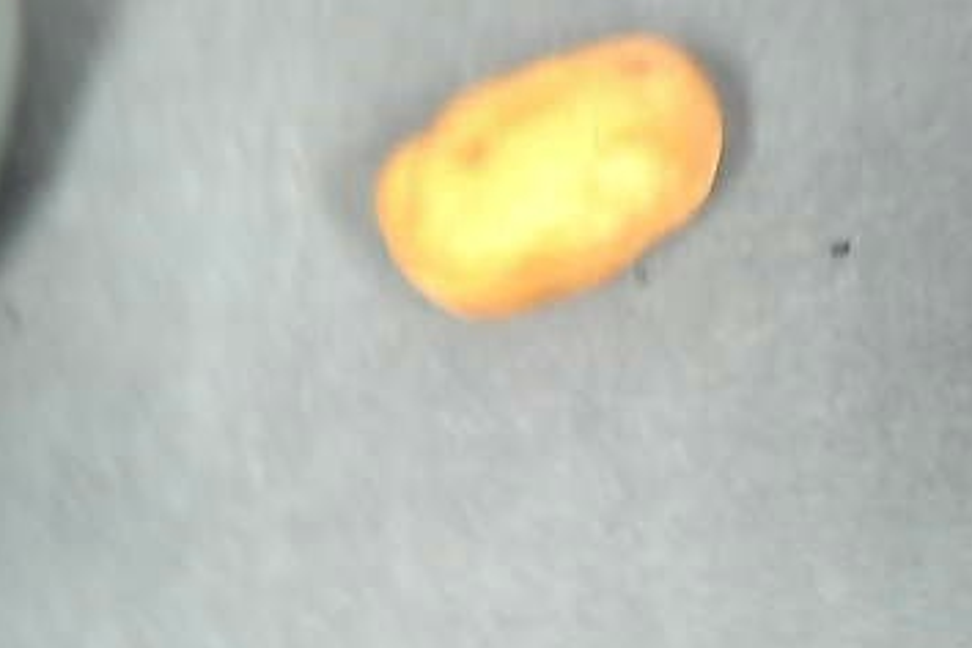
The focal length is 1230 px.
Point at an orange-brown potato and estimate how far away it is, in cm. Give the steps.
Location: (564, 163)
Endpoints: (388, 241), (721, 114)
Apparent size = sqrt((721 - 388)**2 + (241 - 114)**2) = 356 px
Real size ~ 9.3 cm
Depth = focal length * real size / apparent size = 1230 * 9.3 / 356 = 32.1 cm
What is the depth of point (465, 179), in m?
0.31
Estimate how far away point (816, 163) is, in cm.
34.6
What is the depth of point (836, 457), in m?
0.33
